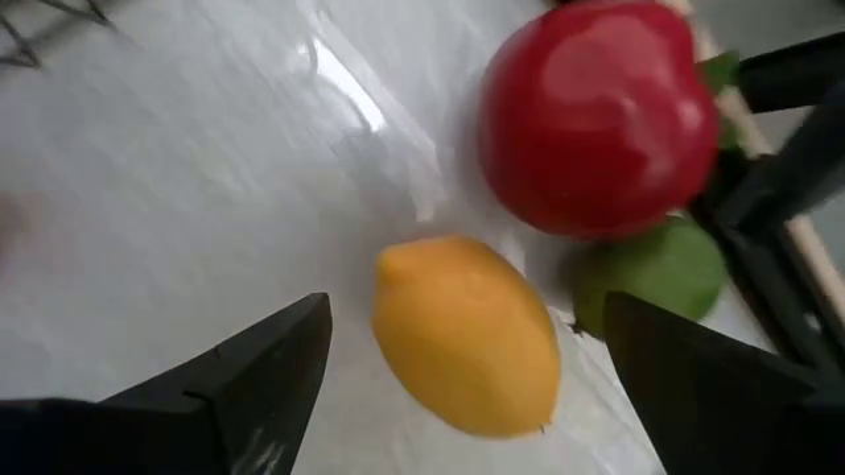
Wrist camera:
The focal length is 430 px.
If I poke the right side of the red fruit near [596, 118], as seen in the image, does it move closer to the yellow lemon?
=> Yes
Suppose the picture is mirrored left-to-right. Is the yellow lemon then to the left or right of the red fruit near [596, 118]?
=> Right
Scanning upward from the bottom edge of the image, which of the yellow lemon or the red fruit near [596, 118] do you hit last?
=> The red fruit
